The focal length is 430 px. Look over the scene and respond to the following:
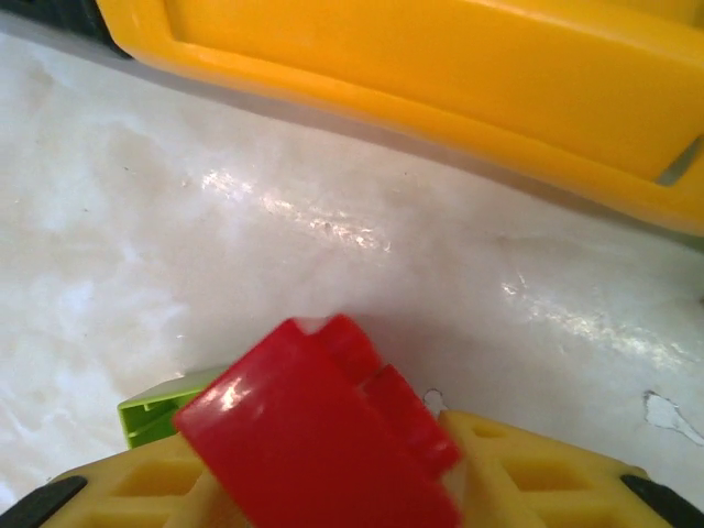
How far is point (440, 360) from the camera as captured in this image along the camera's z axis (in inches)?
4.30

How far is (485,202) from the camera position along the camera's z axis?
105 mm

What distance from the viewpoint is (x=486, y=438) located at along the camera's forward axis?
76 millimetres

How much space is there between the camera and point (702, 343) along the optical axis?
0.098 meters

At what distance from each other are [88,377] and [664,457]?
15.6 centimetres

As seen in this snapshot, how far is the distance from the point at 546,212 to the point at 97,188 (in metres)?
0.124

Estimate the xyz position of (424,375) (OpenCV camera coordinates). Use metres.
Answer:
(0.018, 0.027, 0.110)

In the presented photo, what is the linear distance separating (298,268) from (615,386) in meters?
0.083

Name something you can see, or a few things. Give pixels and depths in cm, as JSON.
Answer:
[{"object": "orange bin", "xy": [440, 66], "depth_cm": 6.8}, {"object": "red brick", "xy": [319, 440], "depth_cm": 5.8}]

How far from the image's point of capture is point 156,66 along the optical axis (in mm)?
88

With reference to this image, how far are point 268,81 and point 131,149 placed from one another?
6.5cm

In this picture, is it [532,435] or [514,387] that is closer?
[532,435]

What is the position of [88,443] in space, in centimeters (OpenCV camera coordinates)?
(-8.1, 5.4, 13.1)

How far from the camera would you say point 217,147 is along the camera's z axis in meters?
0.118

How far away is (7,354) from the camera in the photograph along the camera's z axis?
0.135 meters

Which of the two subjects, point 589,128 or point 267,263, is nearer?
point 589,128

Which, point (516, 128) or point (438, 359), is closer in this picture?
point (516, 128)

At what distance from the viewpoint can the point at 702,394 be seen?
0.322 feet
